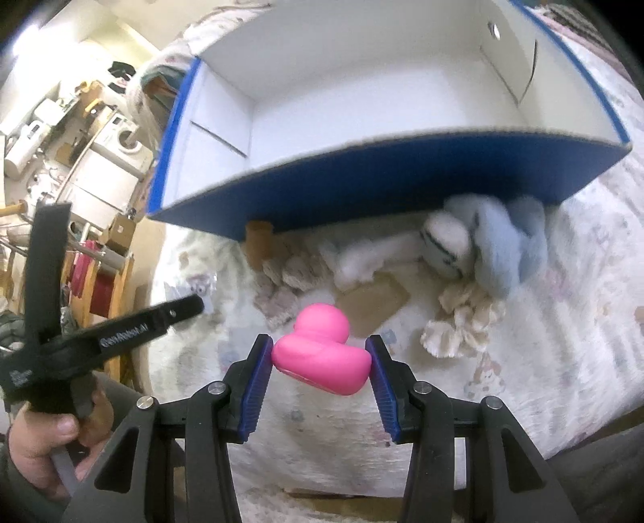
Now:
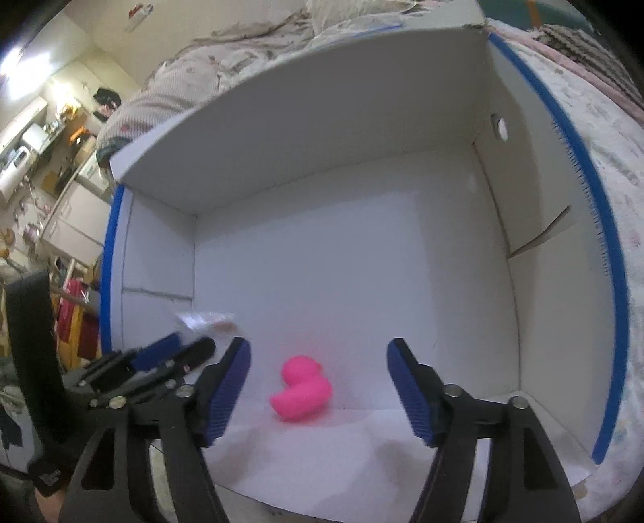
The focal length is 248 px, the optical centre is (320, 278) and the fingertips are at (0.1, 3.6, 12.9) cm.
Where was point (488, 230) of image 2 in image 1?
[499, 92]
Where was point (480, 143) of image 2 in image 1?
[485, 47]
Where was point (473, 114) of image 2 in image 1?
[476, 26]
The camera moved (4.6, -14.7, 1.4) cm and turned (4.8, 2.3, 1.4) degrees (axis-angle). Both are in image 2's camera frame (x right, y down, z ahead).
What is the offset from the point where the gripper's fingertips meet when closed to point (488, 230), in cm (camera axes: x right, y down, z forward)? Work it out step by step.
In image 1: (499, 92)
Lens distortion: too large to triangulate
Depth ≈ 15.7 cm
Right of the camera ≈ 13.0 cm
Down from the camera ≈ -3.7 cm
From the fingertips = (right, down, depth) − fingertips = (13.0, -3.7, 15.7) − (0.1, 3.6, 12.9) = (12.9, -7.3, 2.8) cm
Would closing now pinch that exact spot? no
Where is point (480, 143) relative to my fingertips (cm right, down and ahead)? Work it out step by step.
In image 1: (485, 47)
Lens distortion: too large to triangulate
Depth ≈ 15.3 cm
Right of the camera ≈ 13.5 cm
Down from the camera ≈ -11.4 cm
From the fingertips = (right, down, depth) − fingertips = (13.5, -11.4, 15.3) − (0.1, 3.6, 12.9) = (13.4, -15.0, 2.4) cm
Would closing now pinch that exact spot? no
